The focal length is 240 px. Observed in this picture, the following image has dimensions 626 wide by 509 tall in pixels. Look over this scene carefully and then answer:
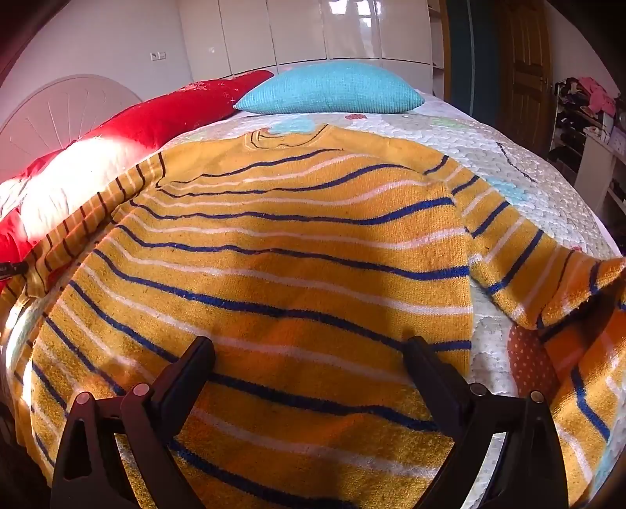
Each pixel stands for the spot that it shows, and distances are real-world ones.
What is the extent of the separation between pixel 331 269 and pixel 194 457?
0.116 meters

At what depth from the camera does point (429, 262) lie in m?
0.116

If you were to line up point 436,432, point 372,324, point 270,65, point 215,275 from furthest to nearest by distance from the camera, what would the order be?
point 270,65
point 215,275
point 372,324
point 436,432

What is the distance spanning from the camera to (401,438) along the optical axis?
73mm

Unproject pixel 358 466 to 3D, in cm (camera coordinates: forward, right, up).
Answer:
(6.6, 1.8, -7.4)

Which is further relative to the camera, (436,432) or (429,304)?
(429,304)

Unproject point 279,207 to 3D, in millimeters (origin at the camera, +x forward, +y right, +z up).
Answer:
(169, -22, 44)

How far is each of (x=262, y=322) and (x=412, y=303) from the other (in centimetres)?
7.4

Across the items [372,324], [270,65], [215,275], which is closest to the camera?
[372,324]

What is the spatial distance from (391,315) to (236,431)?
0.088 metres

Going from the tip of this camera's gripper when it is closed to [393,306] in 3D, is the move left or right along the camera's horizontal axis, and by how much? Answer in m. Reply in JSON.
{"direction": "right", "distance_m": 0.039}

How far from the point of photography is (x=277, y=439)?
7.9 cm

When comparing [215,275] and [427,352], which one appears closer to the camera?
[427,352]

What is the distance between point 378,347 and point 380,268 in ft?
0.140

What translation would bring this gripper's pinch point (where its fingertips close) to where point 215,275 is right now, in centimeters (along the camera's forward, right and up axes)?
(0.2, -5.6, 3.3)

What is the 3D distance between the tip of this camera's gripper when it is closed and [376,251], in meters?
0.059

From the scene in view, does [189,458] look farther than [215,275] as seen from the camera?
No

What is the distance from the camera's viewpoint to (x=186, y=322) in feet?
0.387

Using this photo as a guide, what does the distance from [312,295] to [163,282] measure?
0.100 m

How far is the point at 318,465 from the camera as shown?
68mm

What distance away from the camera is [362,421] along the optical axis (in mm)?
79

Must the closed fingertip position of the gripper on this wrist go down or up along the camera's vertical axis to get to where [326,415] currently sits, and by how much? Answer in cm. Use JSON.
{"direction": "down", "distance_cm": 2.2}

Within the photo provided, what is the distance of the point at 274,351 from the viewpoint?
10.1 cm

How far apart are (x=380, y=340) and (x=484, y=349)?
57 mm

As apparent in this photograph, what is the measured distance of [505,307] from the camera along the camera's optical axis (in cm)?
9.8

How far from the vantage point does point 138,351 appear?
0.354 ft

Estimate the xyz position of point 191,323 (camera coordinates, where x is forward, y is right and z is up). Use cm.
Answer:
(11.8, -6.5, -3.0)
